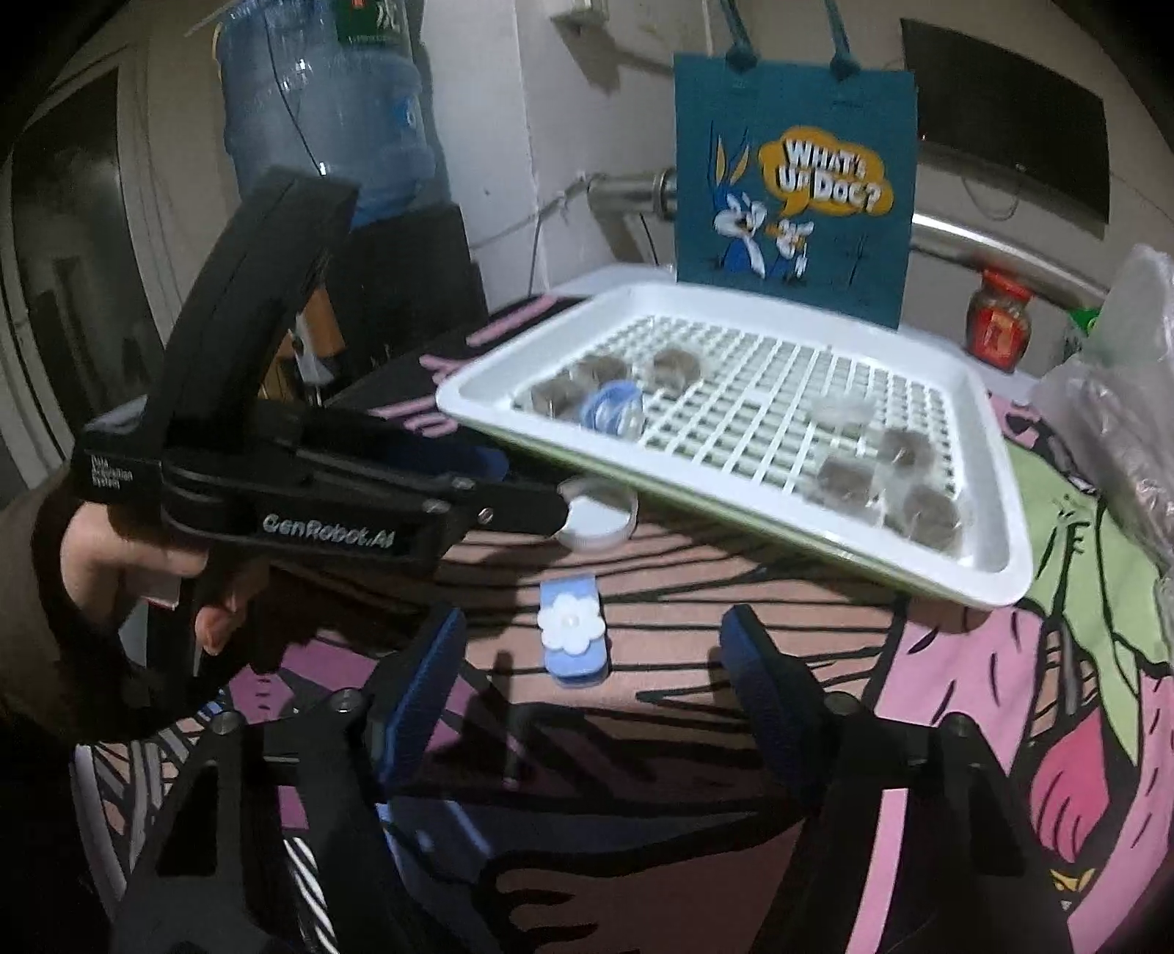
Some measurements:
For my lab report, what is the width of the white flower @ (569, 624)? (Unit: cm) 2.0
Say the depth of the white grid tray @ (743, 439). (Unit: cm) 23.1
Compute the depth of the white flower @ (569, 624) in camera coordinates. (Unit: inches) 5.6
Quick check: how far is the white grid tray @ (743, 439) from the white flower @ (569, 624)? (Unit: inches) 5.7
